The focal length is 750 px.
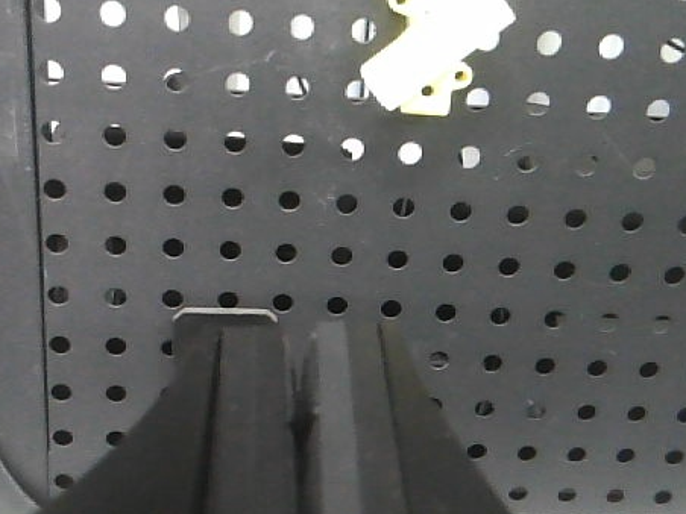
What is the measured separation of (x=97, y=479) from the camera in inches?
2.96

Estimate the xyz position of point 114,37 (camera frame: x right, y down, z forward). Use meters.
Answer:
(-0.057, -0.055, 0.182)

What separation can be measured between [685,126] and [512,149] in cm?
5.0

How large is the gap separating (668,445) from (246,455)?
0.637 ft

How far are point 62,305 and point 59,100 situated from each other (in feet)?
0.178

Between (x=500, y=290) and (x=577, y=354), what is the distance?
0.093 ft

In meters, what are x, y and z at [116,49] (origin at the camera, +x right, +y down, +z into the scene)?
(-0.057, -0.052, 0.183)

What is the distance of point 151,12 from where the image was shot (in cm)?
17.4

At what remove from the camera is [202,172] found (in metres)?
0.198

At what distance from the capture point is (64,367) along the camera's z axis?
0.220 meters

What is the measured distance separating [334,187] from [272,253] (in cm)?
2.5

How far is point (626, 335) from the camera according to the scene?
21.3 centimetres

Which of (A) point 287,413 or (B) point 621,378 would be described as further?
(B) point 621,378

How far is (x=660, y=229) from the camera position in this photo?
0.682ft

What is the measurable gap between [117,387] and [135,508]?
165 mm

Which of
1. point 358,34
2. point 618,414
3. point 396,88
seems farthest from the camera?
point 618,414

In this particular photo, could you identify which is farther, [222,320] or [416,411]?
[222,320]

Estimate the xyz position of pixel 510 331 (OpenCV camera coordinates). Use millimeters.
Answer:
(47, 21, 219)

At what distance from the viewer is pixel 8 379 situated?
0.210 m

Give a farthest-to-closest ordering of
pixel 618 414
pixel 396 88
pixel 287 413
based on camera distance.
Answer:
pixel 618 414 → pixel 396 88 → pixel 287 413

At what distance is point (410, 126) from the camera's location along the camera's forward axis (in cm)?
20.3

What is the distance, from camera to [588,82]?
0.196m

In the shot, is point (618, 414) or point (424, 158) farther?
point (618, 414)
